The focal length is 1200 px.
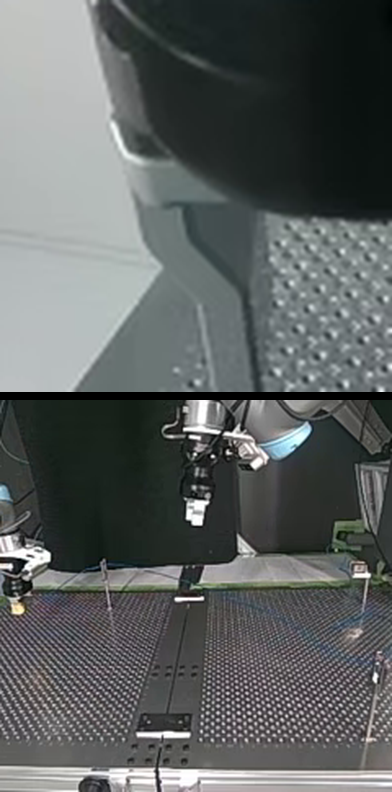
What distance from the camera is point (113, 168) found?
1.83m

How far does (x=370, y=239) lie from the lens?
0.76 metres

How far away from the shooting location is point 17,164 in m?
1.90

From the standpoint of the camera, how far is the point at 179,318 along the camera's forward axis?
718mm

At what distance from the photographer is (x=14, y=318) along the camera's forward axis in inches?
73.50

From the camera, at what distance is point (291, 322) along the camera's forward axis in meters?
0.70
